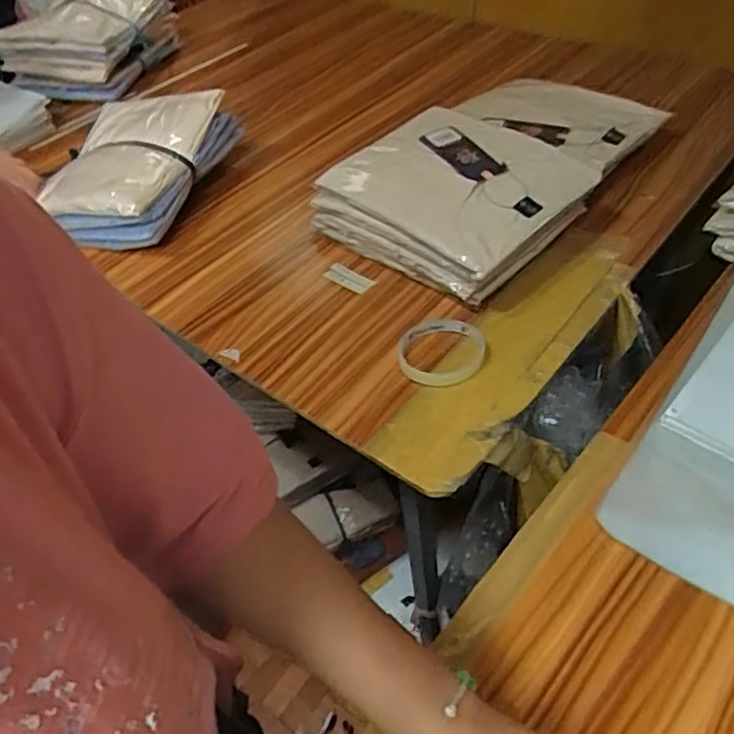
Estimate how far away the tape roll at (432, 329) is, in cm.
63.9
